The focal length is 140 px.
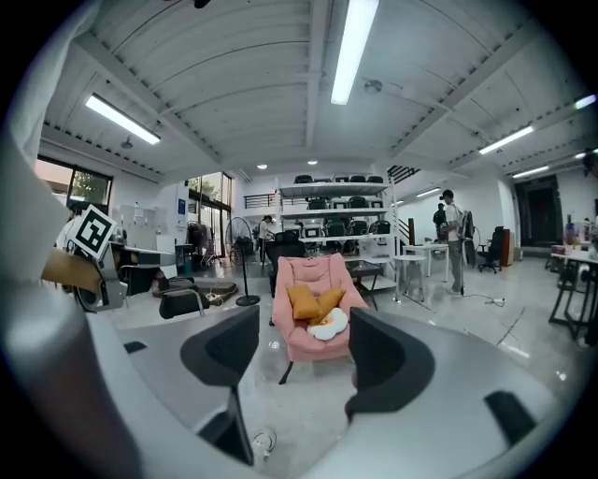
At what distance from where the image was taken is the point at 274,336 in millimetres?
1363

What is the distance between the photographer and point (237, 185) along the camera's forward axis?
7638 millimetres

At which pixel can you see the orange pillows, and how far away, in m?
(304,301), 0.934 m

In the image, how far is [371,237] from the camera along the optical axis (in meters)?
2.104

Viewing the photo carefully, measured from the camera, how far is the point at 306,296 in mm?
1004

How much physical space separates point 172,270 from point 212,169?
2587mm

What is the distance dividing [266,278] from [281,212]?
1409 mm

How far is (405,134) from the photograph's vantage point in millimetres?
1977

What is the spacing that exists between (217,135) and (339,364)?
11.557 feet

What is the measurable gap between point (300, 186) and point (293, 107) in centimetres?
120.8

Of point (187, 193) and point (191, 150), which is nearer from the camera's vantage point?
point (191, 150)

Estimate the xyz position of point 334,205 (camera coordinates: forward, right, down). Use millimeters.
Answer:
(2304, 519, -555)

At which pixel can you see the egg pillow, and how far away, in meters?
(326,326), 0.829 meters

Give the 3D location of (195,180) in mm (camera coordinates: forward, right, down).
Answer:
(4444, -4126, -2245)

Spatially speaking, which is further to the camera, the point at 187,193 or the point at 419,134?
the point at 187,193

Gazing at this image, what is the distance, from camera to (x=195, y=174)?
2.705 meters

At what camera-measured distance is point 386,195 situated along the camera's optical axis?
7.897ft

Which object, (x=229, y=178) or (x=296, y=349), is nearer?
(x=296, y=349)

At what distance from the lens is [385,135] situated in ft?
6.961
